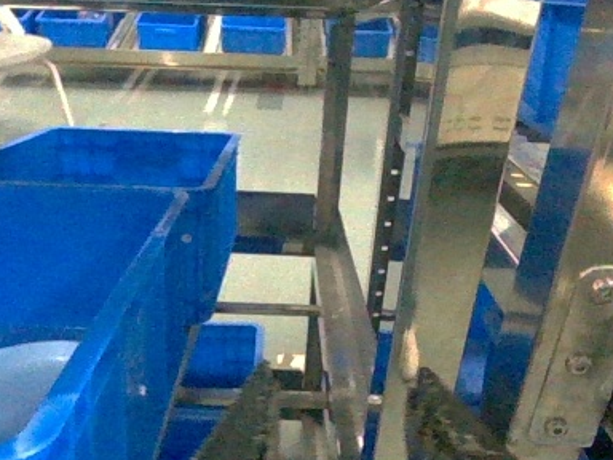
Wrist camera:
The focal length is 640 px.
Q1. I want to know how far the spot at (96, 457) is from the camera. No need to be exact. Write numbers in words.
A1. Thirty-four centimetres.

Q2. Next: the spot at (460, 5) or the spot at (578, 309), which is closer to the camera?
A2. The spot at (460, 5).

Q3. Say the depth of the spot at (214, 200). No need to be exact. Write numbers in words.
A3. Seventy-seven centimetres.

